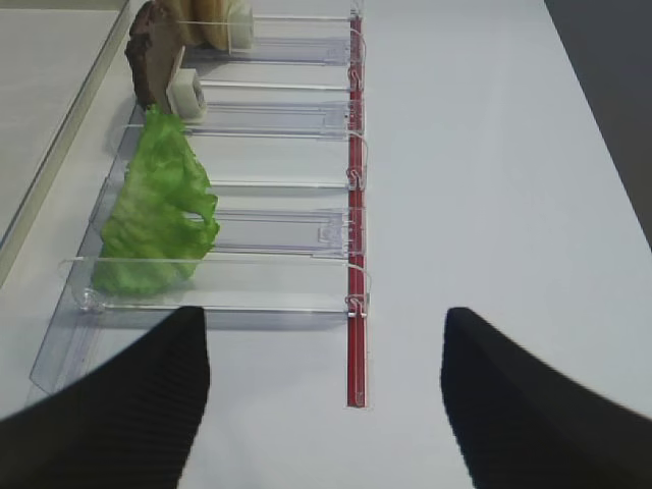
Along the camera's viewing axis, the lettuce at column 158, row 218 is 29.1 centimeters out.
Looking through the camera, the red strip at column 356, row 204 is about 36.6 centimeters away.
The estimated distance from the red strip at column 356, row 204 to pixel column 225, row 218 is 9.5 centimeters.
Pixel column 102, row 413 has a depth from the camera of 7.2 centimeters.
